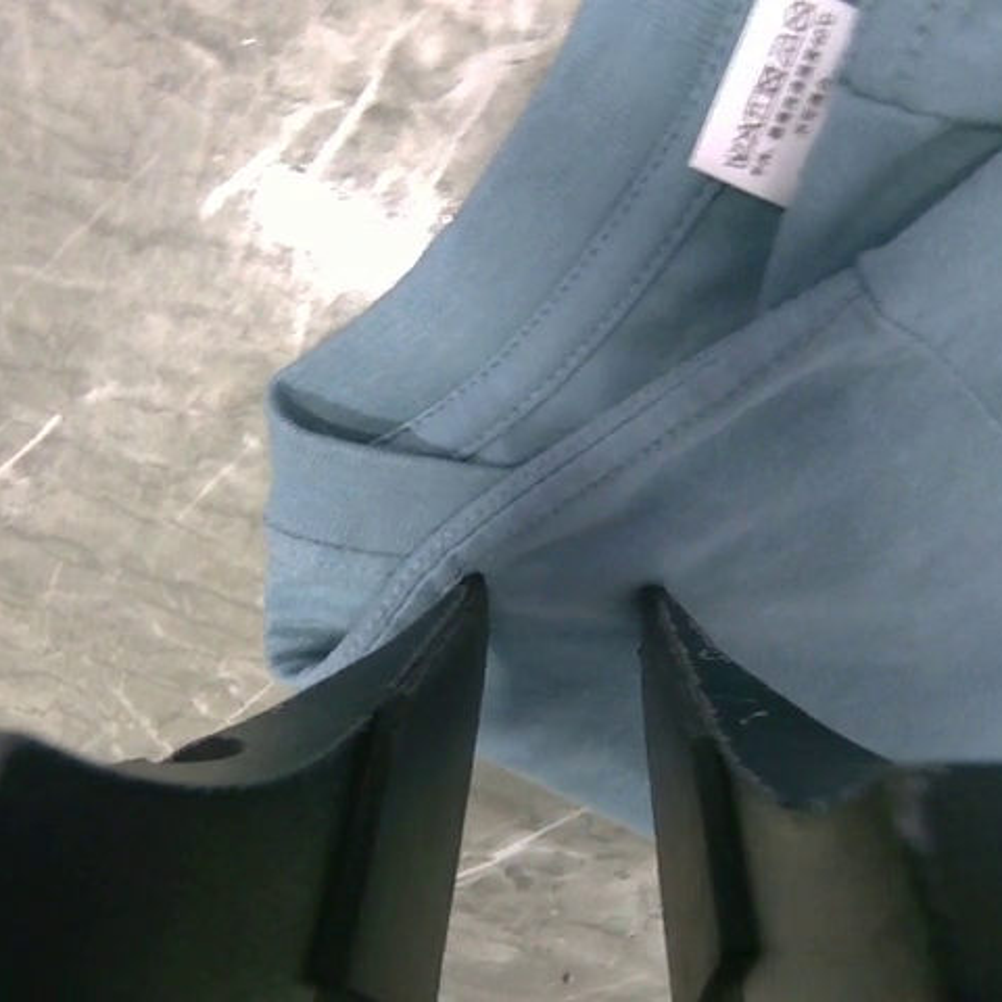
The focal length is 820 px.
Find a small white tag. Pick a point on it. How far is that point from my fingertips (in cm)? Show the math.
Where the fingertips would meet: pixel (561, 603), depth: about 14.9 cm
Small white tag: pixel (767, 115), depth: about 10.9 cm
Ahead = object depth - fingertip depth = 10.9 - 14.9 = -4.0 cm
Right of the fingertips: about 2.9 cm
Down from the fingertips: about -7.0 cm
Total distance = sqrt(ahead^2 + right^2 + down^2) = sqrt((-4.0)^2 + 2.9^2 + (-7.0)^2) = 8.6 cm
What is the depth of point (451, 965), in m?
0.208
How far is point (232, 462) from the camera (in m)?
0.146
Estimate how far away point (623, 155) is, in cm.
11.6
